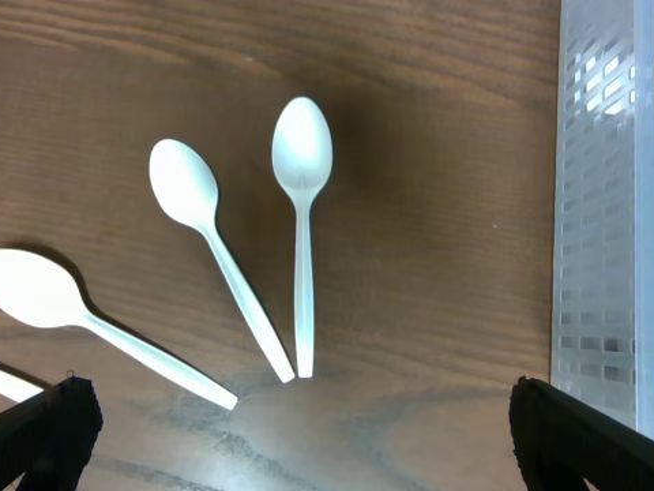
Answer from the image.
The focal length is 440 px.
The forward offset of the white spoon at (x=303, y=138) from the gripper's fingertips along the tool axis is 8.0 inches.
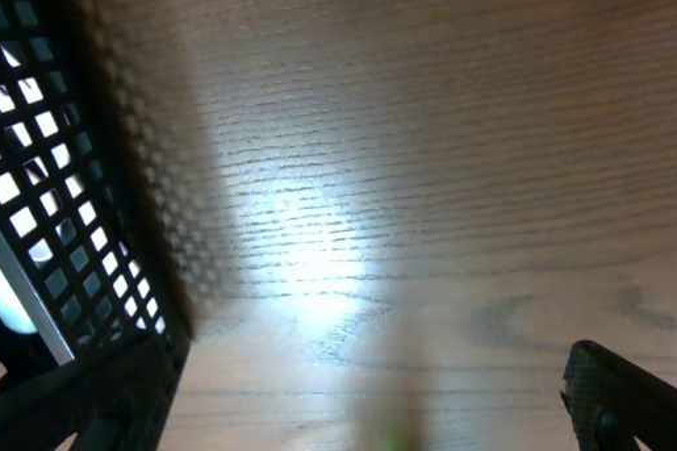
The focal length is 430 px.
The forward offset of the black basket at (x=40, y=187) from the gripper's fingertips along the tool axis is 2.7 inches.
